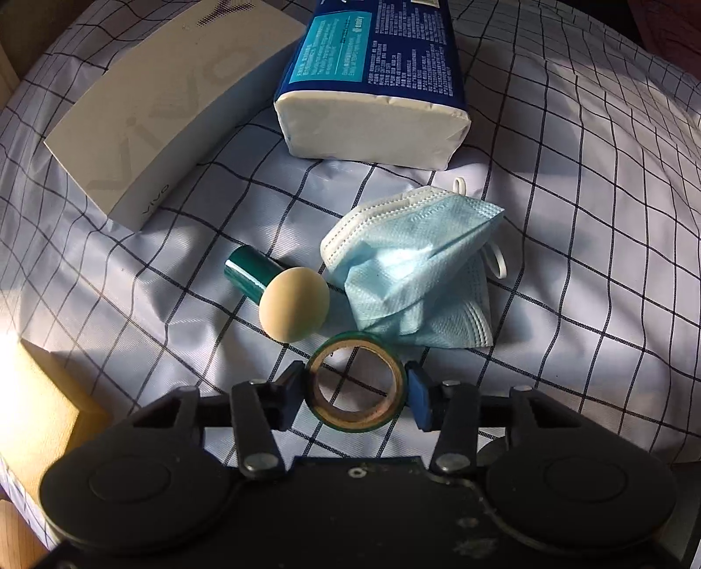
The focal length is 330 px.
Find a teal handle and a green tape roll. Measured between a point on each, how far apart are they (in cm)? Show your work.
Teal handle: at (253, 272), depth ≈ 15.7 cm
Green tape roll: at (333, 420), depth ≈ 13.0 cm
Gap across the image ≈ 7.6 cm
Depth gap = 15.7 - 13.0 = 2.7 cm
Straight-line distance = √(gap across the image² + depth gap²) = √(7.6² + 2.7²) = 8.1 cm
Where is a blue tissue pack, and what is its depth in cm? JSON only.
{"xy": [376, 74], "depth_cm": 13.7}
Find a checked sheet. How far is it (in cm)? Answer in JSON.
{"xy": [569, 219], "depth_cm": 17.9}
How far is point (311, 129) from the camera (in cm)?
16.0
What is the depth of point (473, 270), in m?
0.155
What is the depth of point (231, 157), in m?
0.193
